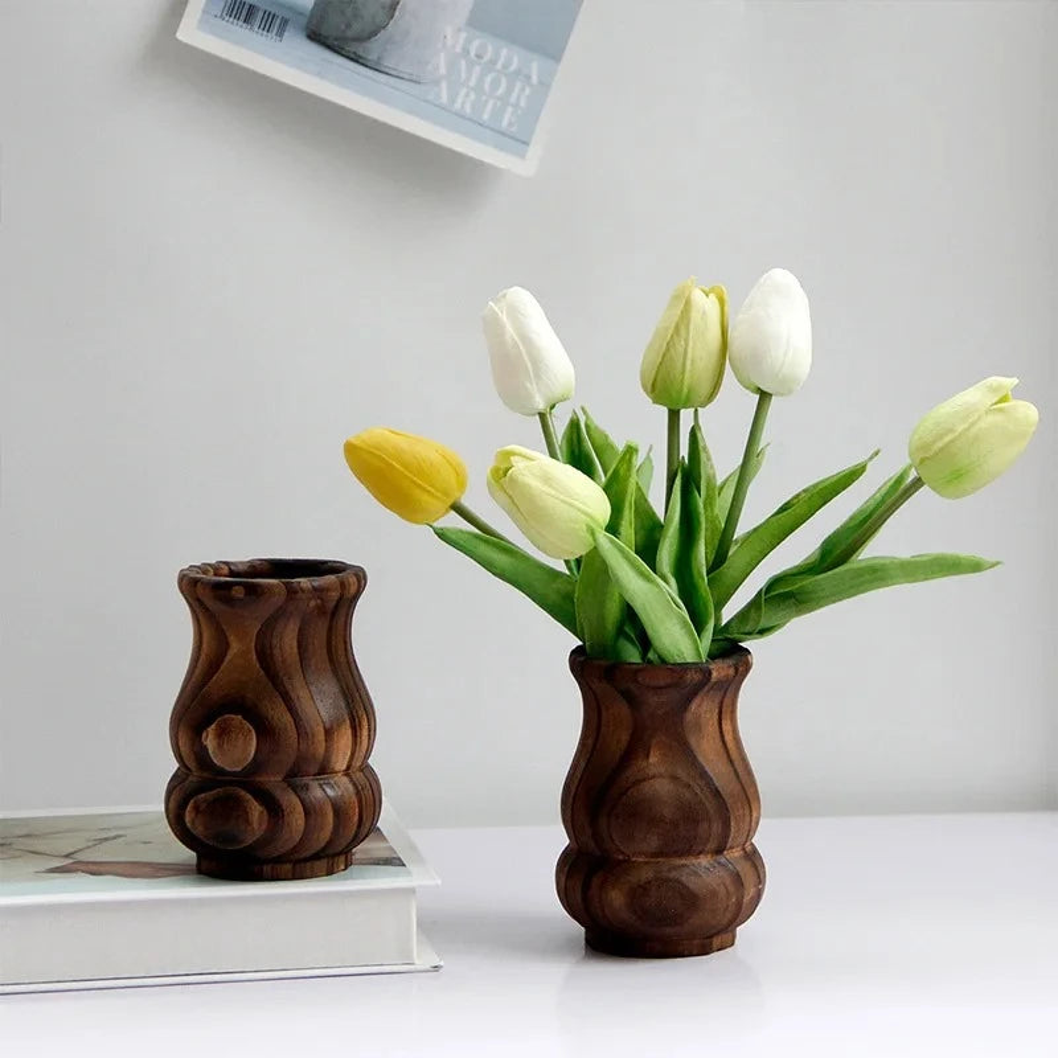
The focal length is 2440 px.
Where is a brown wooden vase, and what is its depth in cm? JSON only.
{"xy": [271, 722], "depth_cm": 110.4}
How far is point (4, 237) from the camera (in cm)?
131.2
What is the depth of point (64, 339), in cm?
132.3
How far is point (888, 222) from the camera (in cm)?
139.9
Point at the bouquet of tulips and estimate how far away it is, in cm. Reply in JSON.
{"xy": [700, 512], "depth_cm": 111.8}
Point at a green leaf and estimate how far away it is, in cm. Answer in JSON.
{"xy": [844, 589], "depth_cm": 111.3}
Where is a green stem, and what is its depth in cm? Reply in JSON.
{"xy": [742, 480], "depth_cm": 113.2}
